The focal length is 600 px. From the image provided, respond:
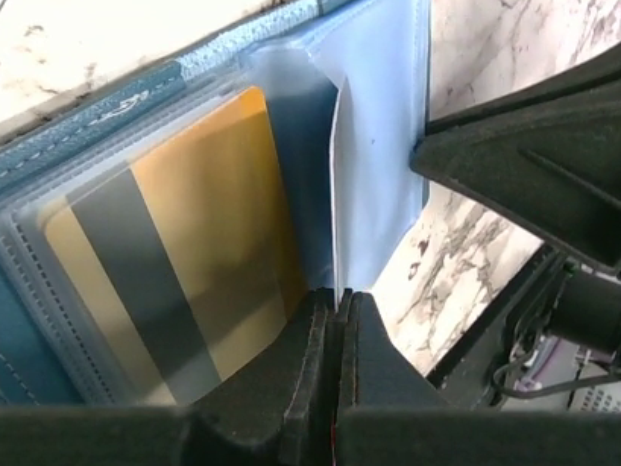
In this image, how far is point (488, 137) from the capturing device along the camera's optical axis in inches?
7.41

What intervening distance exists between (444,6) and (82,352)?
0.534ft

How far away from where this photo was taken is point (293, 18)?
0.145 meters

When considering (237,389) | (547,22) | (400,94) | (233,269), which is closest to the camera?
(237,389)

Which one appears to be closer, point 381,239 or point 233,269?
point 233,269

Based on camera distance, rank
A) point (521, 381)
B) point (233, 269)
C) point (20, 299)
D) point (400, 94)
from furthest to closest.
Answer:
point (521, 381) → point (400, 94) → point (233, 269) → point (20, 299)

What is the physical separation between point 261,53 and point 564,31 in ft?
0.820

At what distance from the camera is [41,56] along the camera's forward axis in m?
0.104

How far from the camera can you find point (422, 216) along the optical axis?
24.9cm

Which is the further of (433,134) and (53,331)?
(433,134)

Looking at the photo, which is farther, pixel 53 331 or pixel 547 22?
pixel 547 22

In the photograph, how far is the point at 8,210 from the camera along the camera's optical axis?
99 mm

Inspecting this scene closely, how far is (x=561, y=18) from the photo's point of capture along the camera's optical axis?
30.9 cm

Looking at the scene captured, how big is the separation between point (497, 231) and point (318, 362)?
0.268 m

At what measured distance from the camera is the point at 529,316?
0.449 metres

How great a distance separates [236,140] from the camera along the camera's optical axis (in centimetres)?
13.2

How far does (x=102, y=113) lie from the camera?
11.2 centimetres

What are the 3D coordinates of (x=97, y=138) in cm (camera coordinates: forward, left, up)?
(11.2, 3.9, 1.7)

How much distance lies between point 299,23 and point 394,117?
50 mm

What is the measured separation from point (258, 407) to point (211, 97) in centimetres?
7.2

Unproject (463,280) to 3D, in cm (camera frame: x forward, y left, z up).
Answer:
(31.9, -8.4, -2.6)

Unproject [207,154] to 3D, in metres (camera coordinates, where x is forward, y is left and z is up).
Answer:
(0.127, 0.021, 0.016)

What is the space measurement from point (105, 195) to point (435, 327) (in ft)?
0.751
